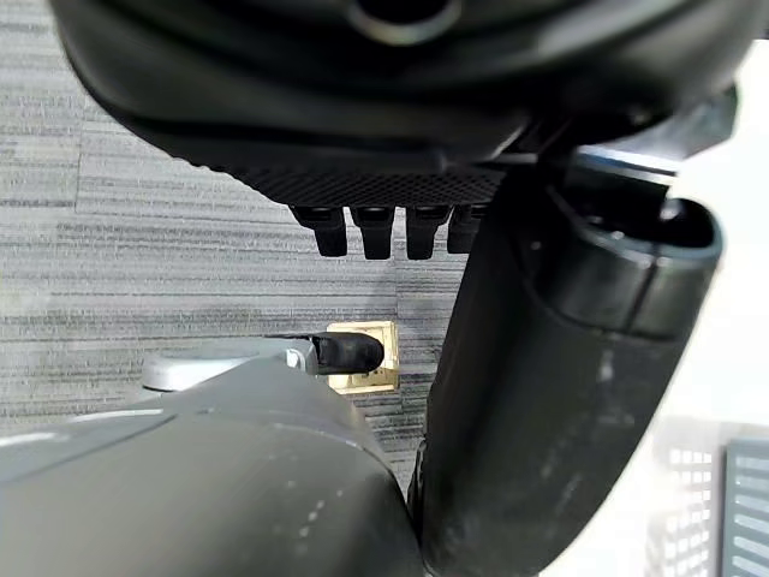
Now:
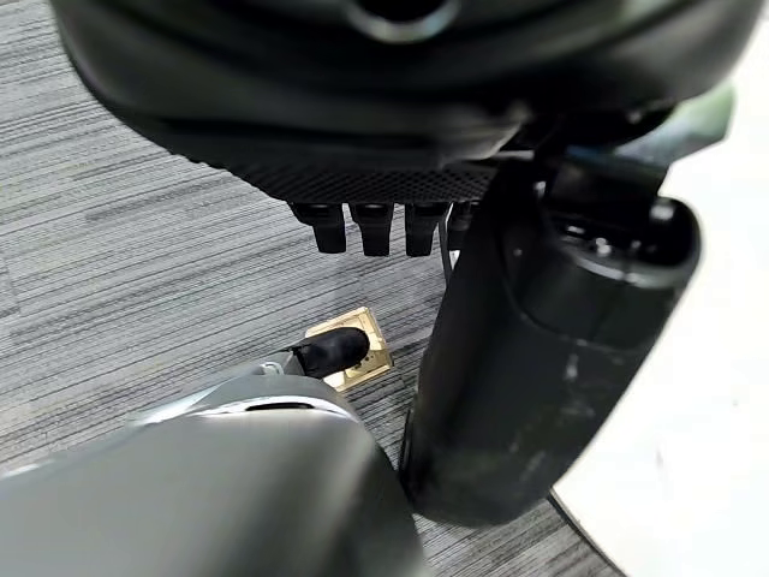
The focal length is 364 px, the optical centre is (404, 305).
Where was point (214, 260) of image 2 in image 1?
[270, 227]
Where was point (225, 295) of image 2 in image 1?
[268, 263]
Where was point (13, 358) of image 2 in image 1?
[51, 248]
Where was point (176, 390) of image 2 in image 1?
[189, 334]
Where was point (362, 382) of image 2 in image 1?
[363, 393]
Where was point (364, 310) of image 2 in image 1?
[390, 325]
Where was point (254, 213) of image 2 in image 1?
hidden
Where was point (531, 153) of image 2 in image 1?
on the gripper
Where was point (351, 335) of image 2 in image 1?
[370, 345]
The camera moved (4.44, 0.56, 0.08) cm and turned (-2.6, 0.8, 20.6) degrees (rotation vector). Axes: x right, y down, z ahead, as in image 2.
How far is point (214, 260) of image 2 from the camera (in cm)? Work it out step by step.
In image 1: (270, 227)
Lens distortion: small
With the camera's turn undone = (270, 227) rotated by (2.6, -0.8, -20.6) degrees = (241, 263)
Parallax in x = 241 - 214 = 27 px
Pixels from centre = 241 - 404 = -163 px
Depth = (focal length * move right - pixels from centre * move ahead) / parallax = (364 * 4.44 - (-163) * 0.08) / 27 = (1616.16 - (-13.04)) / 27 = 1629.2 / 27 = 60.3 cm
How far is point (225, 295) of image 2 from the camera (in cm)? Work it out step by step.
In image 1: (268, 263)
Lens distortion: small
With the camera's turn undone = (268, 263) rotated by (2.6, -0.8, -20.6) degrees = (253, 298)
Parallax in x = 253 - 225 = 28 px
Pixels from centre = 253 - 404 = -151 px
Depth = (focal length * move right - pixels from centre * move ahead) / parallax = (364 * 4.44 - (-151) * 0.08) / 28 = (1616.16 - (-12.08)) / 28 = 1628.24 / 28 = 58.2 cm
